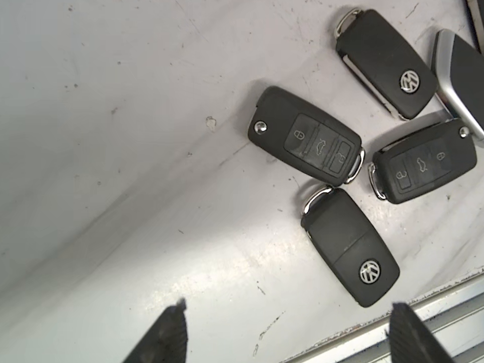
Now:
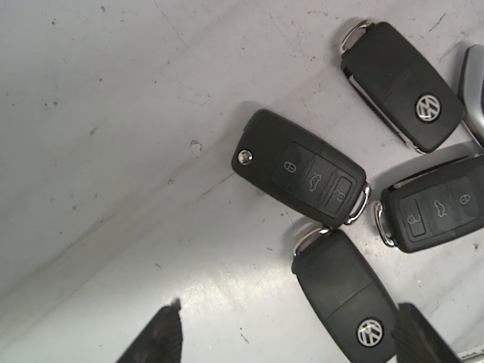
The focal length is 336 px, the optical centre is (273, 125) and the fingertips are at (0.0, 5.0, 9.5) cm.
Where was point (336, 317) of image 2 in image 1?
[341, 261]
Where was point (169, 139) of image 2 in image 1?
[186, 116]
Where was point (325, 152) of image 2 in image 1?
[328, 121]
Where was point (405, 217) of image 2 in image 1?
[394, 174]
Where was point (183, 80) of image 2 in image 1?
[196, 62]
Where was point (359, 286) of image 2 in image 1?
[359, 234]
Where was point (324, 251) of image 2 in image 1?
[328, 207]
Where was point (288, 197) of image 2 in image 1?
[298, 162]
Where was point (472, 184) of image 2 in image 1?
[446, 143]
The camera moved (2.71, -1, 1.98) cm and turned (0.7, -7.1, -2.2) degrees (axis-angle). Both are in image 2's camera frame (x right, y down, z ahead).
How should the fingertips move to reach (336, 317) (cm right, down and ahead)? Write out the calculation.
Same point in image 1: (341, 261)
Lens distortion: small
Corrected for the turn = (341, 261) rotated by (-0.7, 7.1, 2.2) degrees = (381, 274)
Disparity in x = 381 − 336 = 45 px
Pixels from centre = 381 − 273 = 108 px
Depth = (focal length × move right − pixels from centre × move ahead) ÷ disparity = (336 × 2.71 − 108 × 1.98) ÷ 45 = (910.56 − 213.84) ÷ 45 = 696.72 ÷ 45 = 15.5 cm
Right of the camera ≈ 2.9 cm
Down from the camera ≈ 8.3 cm
From the fingertips = (right, down, depth) − fingertips = (2.9, 8.3, 15.5) − (0.0, 5.0, 9.5) = (2.9, 3.3, 6.0) cm
Between the fingers? no
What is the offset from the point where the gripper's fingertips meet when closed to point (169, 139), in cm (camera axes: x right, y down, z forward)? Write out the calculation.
Same point in image 1: (186, 116)
Lens distortion: small
Corrected for the turn = (186, 116) rotated by (-0.7, 7.1, 2.2) degrees = (230, 118)
Disparity in x = 230 − 169 = 61 px
Pixels from centre = 230 − 273 = -43 px
Depth = (focal length × move right − pixels from centre × move ahead) ÷ disparity = (336 × 2.71 − (-43) × 1.98) ÷ 61 = (910.56 − (-85.14)) ÷ 61 = 995.7 ÷ 61 = 16.3 cm
Right of the camera = (x − centre x) × depth ÷ focal length = (169 − 273) × 16.3 ÷ 336 = -5.0 cm
Down from the camera = (y − centre y) × depth ÷ focal length = (139 − 125) × 16.3 ÷ 336 = 0.7 cm
From the fingertips = (right, down, depth) − fingertips = (-5.0, 0.7, 16.3) − (0.0, 5.0, 9.5) = (-5.0, -4.3, 6.8) cm
Between the fingers? no
